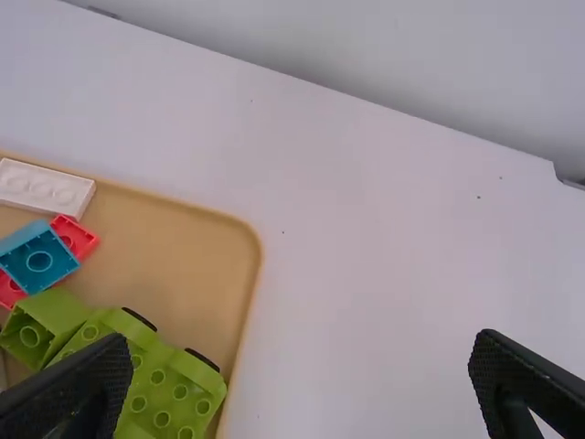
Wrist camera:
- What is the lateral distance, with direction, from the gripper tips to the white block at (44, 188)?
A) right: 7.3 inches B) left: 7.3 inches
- B) left: 7.3 inches
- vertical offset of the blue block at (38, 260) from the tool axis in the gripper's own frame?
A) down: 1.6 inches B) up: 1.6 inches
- A) down: 1.6 inches
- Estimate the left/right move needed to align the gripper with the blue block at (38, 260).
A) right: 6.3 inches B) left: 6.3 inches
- B) left: 6.3 inches
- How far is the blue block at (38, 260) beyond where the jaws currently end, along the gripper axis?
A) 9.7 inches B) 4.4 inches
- B) 4.4 inches
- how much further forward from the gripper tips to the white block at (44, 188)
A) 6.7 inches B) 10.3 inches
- A) 6.7 inches
